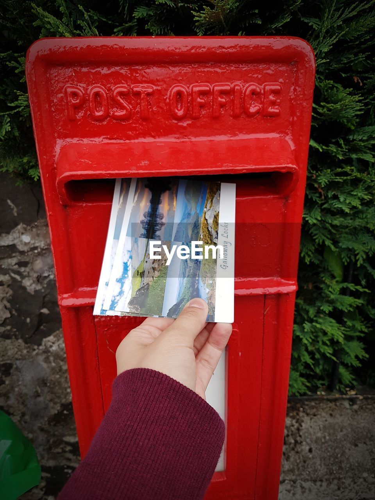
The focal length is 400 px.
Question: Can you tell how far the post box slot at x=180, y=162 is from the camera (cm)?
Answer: 33 cm

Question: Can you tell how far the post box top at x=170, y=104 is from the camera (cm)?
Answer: 34 cm

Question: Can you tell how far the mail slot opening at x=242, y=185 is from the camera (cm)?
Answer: 39 cm

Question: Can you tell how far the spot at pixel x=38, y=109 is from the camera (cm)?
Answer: 33 cm

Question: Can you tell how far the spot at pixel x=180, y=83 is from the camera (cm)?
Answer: 34 cm

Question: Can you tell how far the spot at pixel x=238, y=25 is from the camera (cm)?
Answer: 48 cm

